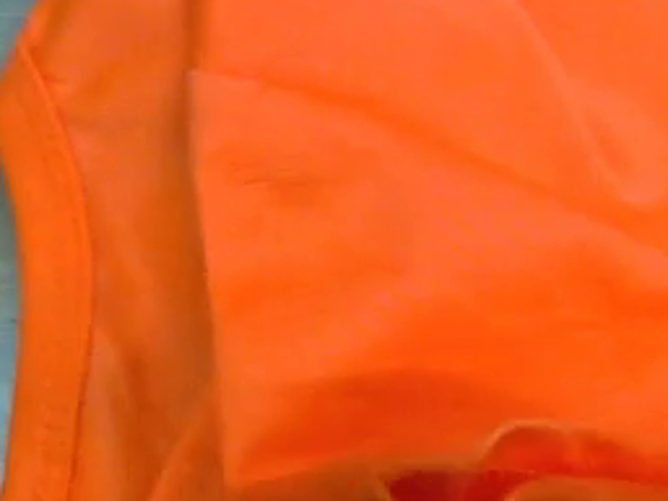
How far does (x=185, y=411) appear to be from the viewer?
202mm

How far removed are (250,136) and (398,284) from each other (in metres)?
0.04

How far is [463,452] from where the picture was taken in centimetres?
19.2

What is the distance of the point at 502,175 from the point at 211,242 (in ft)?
0.19

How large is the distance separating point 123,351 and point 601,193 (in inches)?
3.99

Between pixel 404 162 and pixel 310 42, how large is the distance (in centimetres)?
2.8

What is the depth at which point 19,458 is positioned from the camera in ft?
0.67

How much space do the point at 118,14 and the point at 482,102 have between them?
0.242 ft

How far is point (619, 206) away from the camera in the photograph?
0.686 feet

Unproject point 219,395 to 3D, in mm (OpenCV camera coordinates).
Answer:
(-20, 26, 186)

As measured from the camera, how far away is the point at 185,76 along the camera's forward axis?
207 mm

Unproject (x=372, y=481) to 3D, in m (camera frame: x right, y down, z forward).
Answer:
(0.007, 0.043, 0.188)

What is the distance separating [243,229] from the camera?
194mm

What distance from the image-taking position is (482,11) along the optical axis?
211 millimetres

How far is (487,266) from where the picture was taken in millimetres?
196

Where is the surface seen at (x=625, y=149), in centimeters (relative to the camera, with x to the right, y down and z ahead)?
(6.4, -2.2, 22.2)

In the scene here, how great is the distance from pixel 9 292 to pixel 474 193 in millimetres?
94

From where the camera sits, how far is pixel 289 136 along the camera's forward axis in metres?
0.20
